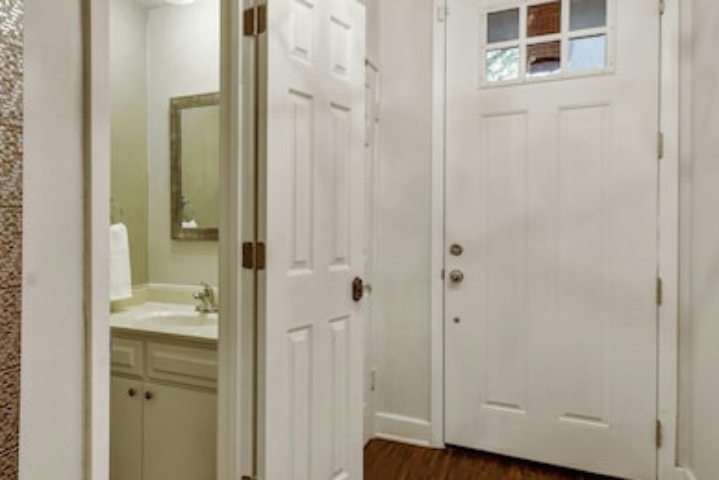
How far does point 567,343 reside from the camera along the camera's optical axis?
2.87 metres

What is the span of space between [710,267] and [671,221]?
38 cm

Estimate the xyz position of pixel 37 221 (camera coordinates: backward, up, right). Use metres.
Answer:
(-0.94, 0.03, -0.61)

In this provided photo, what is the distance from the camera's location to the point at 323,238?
200cm

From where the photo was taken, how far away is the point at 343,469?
7.12 feet

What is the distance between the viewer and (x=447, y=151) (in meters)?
3.00

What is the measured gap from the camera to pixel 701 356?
2.51 metres

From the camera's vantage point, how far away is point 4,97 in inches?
33.0

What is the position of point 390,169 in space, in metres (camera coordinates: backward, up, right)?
(-3.12, 0.41, 0.16)

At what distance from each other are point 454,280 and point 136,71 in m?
2.06

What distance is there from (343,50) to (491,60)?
1.12 m

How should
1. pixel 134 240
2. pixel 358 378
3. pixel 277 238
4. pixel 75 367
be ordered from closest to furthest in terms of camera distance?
1. pixel 75 367
2. pixel 277 238
3. pixel 358 378
4. pixel 134 240

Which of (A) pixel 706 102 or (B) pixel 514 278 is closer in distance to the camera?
(A) pixel 706 102

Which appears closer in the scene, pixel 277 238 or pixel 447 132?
pixel 277 238

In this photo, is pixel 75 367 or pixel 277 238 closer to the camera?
pixel 75 367

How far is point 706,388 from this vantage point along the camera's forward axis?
244 centimetres

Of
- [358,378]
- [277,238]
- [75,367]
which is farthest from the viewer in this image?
[358,378]

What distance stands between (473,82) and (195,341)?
196cm

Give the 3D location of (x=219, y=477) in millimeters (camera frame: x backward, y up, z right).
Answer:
(-1796, -787, -475)

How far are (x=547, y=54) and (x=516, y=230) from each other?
898 mm

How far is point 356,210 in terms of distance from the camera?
221 cm

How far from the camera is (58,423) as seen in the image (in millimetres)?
1016

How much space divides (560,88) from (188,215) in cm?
198
